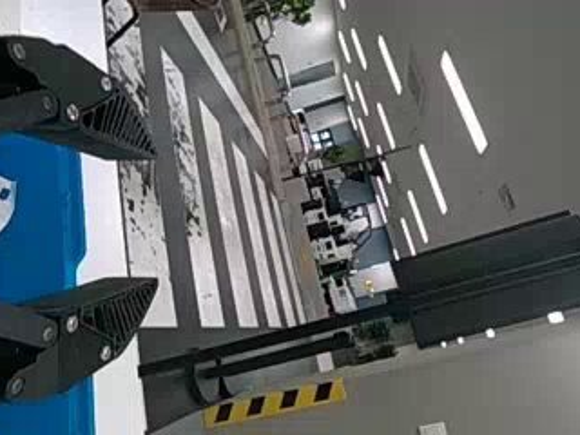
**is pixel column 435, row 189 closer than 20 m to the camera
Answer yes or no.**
yes

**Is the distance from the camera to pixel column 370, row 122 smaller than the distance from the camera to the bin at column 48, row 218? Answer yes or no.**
no

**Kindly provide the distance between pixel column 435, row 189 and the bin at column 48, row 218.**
roughly 6.56 m

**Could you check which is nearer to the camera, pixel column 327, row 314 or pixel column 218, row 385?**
pixel column 218, row 385

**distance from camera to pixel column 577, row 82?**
roughly 2.54 m

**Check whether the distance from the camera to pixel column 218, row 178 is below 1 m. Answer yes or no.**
no

